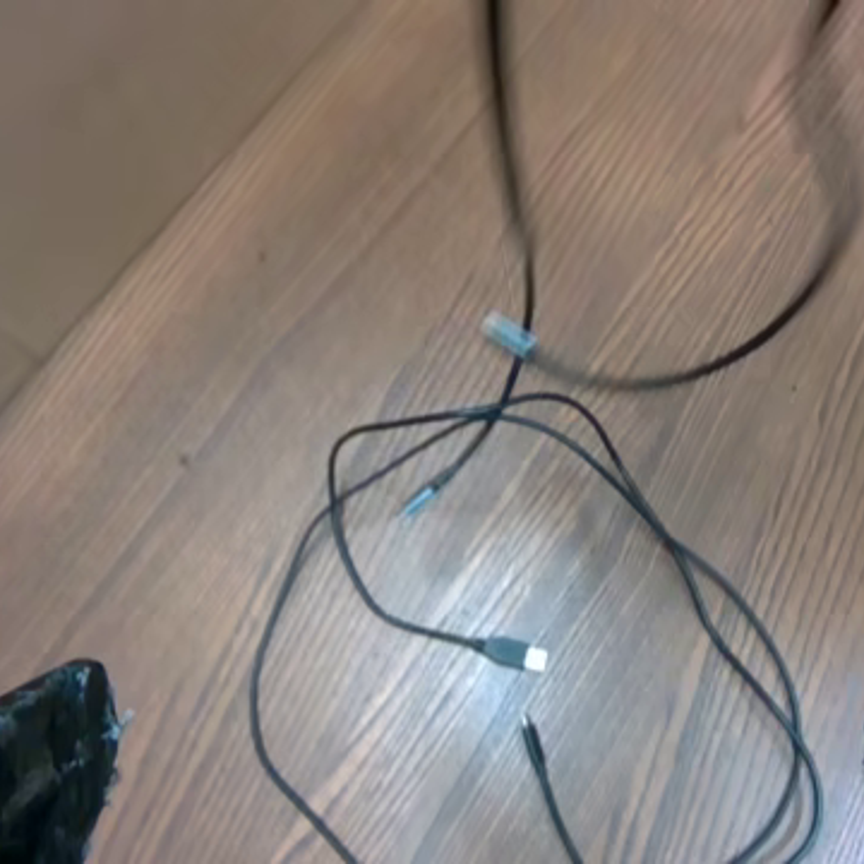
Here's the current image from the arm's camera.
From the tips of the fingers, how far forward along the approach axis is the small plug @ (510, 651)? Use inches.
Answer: Approx. 13.0 in.
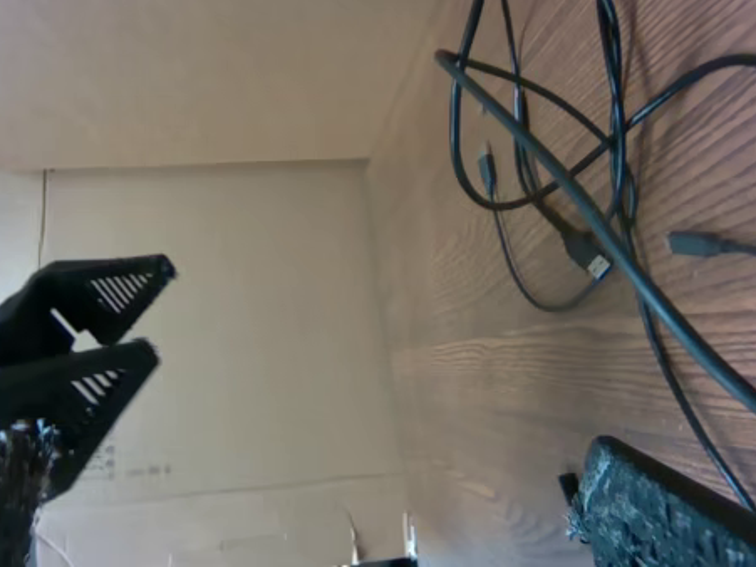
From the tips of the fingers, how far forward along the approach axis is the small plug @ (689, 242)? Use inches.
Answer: Approx. 7.4 in.
